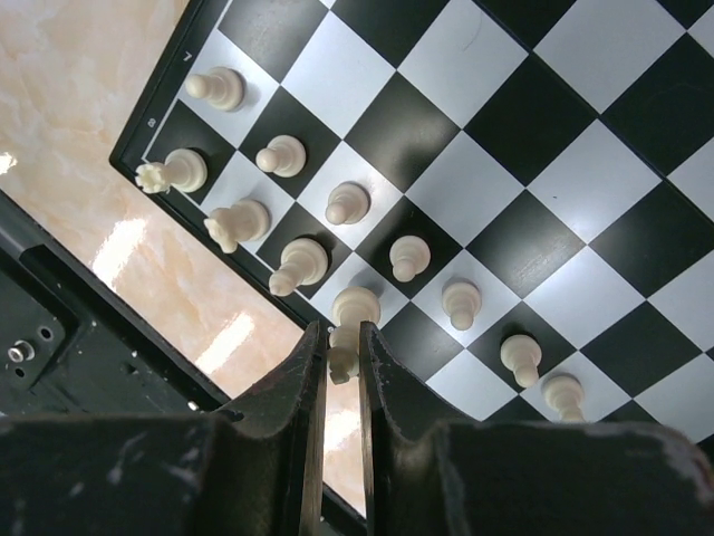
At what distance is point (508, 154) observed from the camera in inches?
6.16

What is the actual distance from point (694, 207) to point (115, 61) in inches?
9.47

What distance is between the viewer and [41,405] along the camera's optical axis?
0.28 metres

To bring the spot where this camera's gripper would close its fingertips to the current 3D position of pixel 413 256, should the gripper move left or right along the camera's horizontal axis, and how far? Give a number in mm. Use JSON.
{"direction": "right", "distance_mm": 25}

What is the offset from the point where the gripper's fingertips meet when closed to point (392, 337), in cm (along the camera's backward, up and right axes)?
(-4.3, -0.9, 1.9)

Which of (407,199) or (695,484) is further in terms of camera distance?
(407,199)

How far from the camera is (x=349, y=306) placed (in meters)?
0.17

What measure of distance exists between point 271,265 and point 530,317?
111 mm

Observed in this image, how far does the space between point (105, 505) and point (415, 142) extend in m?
0.15

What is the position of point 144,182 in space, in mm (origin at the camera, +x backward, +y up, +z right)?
(-161, 33, -79)

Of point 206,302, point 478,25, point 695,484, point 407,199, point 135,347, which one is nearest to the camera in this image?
point 695,484

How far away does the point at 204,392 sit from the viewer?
252 millimetres

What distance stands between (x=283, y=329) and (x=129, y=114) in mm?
125

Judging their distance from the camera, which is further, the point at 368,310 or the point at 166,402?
the point at 166,402

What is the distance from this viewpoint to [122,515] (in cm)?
2.9

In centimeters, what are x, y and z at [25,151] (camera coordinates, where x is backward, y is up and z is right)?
(-22.0, 6.1, -16.9)

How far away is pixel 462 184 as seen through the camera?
164mm

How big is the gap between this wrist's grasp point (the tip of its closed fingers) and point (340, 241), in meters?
0.05

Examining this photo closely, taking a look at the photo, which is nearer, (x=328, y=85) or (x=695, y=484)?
(x=695, y=484)

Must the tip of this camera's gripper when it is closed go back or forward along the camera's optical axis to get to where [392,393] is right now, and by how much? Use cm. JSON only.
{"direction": "back", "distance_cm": 6.3}

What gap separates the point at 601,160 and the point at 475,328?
79mm

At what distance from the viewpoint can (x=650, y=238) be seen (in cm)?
15.6

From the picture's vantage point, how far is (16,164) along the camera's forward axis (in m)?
0.22

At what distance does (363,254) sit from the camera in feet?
0.60

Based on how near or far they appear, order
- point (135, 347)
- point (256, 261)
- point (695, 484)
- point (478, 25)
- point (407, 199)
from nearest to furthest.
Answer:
point (695, 484)
point (478, 25)
point (407, 199)
point (256, 261)
point (135, 347)

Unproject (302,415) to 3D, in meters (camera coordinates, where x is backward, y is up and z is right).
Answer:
(-0.074, -0.025, -0.009)

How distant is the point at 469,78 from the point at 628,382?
135 millimetres
